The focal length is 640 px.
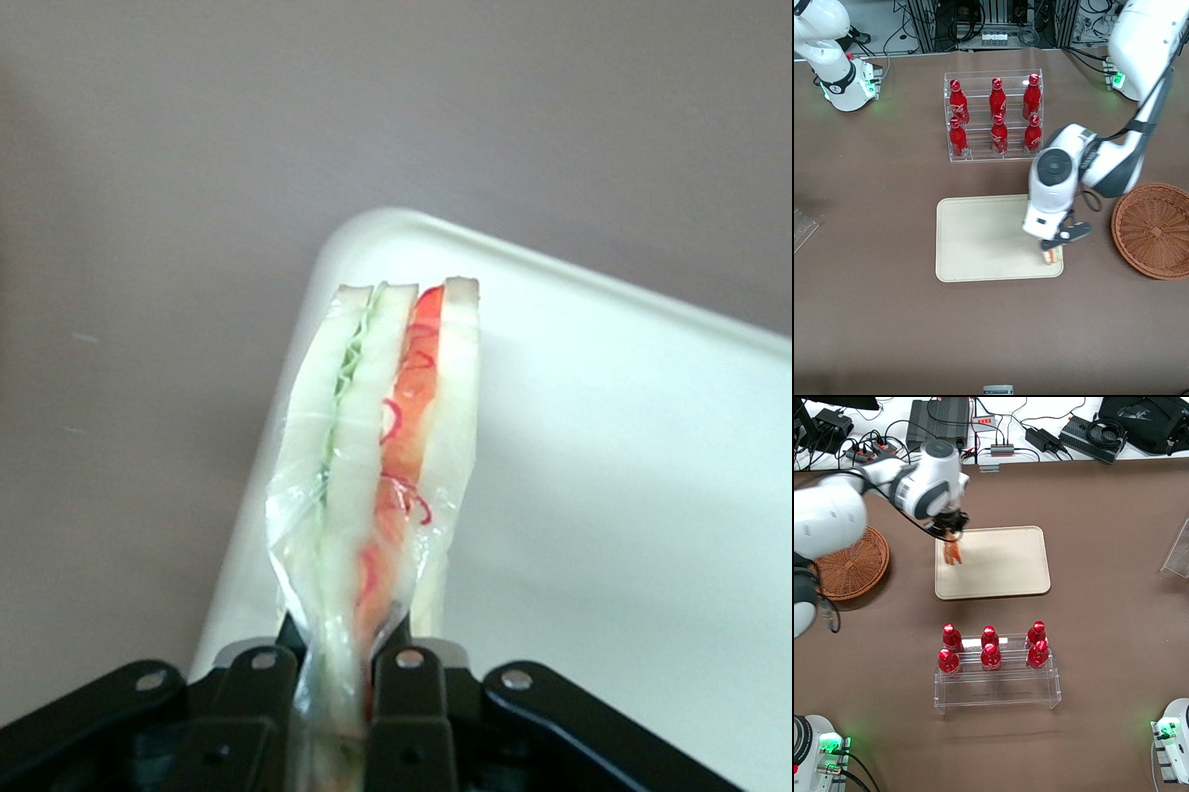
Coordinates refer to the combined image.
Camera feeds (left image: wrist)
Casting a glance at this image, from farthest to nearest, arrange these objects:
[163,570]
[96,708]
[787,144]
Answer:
[163,570], [787,144], [96,708]

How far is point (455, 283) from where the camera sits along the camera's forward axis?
18.0 centimetres

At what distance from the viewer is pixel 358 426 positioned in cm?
14.8

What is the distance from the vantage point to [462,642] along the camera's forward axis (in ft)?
0.947

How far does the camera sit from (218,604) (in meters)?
0.297

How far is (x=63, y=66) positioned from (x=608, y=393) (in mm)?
273

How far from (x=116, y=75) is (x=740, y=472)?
0.319 m

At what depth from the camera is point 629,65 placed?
0.858 ft

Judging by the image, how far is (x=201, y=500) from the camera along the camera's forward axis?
0.964 feet

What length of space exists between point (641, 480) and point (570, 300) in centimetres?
8.4

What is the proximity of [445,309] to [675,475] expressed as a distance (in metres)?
0.159

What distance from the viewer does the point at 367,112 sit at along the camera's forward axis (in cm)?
27.1

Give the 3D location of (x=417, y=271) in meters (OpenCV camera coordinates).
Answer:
(0.009, -0.053, 0.273)

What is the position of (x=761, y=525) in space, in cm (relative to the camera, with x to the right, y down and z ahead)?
(15.9, 5.6, 27.4)

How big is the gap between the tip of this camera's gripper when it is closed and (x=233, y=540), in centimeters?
14.7

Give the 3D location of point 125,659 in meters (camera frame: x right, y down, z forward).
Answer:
(-0.129, 0.126, 0.305)

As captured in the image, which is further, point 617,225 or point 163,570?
point 163,570

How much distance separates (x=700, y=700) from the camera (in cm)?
28.3

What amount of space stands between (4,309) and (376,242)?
0.171m

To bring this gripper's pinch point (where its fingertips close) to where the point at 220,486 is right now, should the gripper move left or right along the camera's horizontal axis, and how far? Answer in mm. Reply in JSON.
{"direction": "left", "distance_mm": 70}

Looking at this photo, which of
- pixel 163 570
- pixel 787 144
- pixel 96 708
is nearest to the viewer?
pixel 96 708

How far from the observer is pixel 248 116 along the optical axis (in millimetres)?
275

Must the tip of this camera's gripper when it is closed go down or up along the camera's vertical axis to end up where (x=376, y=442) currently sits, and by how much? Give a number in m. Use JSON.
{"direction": "up", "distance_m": 0.044}

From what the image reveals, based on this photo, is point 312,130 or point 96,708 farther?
point 312,130

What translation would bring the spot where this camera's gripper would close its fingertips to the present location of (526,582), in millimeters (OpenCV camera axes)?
(69, 28, 121)

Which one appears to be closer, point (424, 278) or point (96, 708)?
point (96, 708)

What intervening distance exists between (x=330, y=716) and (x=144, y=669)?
3.5 cm
